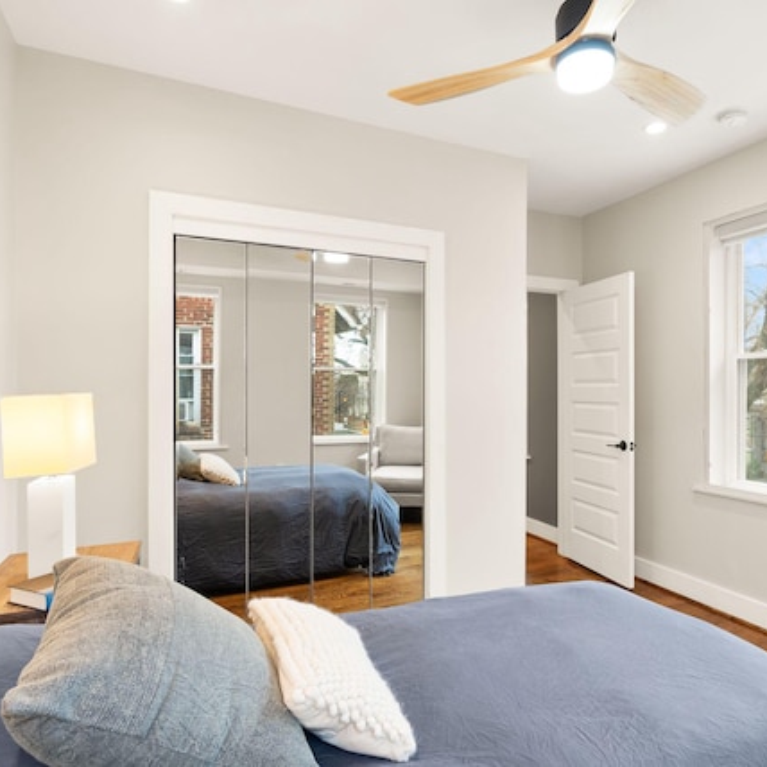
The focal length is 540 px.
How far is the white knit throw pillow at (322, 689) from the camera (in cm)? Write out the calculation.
Edges: (247, 603), (414, 754)
Real size: about 40.6 cm
Size in the image = sqrt((414 - 247)^2 + (754 - 603)^2) = 225 px
Depth = focal length * real size / size in the image = 540 * 40.6 / 225 = 97.4 cm
